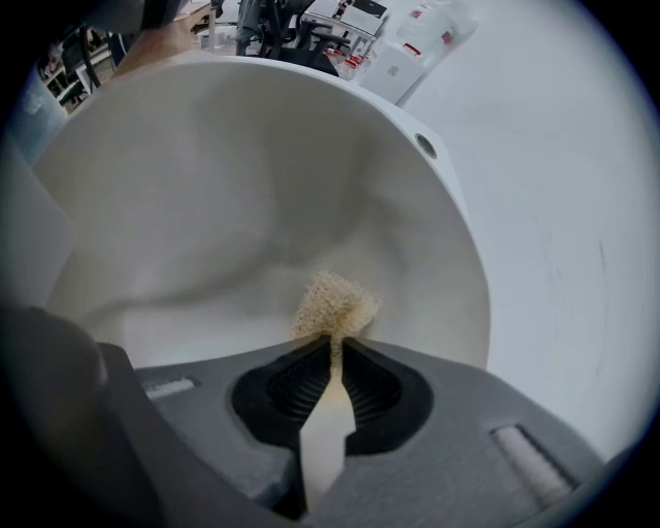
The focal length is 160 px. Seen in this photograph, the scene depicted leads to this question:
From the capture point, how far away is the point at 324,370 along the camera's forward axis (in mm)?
95

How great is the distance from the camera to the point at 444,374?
4.9 cm

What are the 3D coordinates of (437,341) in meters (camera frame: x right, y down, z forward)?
(0.077, 0.061, 0.094)

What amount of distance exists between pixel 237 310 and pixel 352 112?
0.14 m

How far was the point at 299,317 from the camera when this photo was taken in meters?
0.12

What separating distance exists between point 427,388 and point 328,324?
0.265 feet

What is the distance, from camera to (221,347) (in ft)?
0.28

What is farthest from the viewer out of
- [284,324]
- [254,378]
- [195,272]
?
[284,324]

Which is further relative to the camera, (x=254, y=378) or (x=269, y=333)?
(x=269, y=333)

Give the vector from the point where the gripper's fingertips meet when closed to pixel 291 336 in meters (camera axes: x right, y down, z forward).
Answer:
(-0.026, 0.010, 0.010)

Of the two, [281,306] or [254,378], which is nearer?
[254,378]

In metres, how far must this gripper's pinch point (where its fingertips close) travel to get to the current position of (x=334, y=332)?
0.01

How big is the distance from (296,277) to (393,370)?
8.5 cm

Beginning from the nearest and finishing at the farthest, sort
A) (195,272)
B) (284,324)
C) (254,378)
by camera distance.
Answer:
(254,378) → (195,272) → (284,324)

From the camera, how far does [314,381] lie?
8.3 cm

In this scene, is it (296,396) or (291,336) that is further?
(291,336)

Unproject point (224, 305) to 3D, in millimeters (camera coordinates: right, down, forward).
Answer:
(-72, 32, 90)

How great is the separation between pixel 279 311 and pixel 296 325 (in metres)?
0.02

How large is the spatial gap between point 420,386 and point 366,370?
0.114 feet

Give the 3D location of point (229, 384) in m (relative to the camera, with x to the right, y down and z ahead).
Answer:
(-0.039, 0.048, 0.044)

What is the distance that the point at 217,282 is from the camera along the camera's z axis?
0.297ft

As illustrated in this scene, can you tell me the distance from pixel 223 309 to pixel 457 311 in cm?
15.8

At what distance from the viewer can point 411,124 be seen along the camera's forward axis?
10.84 inches

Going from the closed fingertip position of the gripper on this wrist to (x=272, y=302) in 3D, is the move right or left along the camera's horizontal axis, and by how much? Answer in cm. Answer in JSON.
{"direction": "left", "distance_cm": 3.4}

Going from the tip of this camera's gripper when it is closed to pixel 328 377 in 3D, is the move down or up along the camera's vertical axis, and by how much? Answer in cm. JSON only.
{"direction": "down", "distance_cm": 3.5}

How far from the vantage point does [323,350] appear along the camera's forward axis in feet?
0.31

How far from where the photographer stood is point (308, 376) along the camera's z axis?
7.7 cm
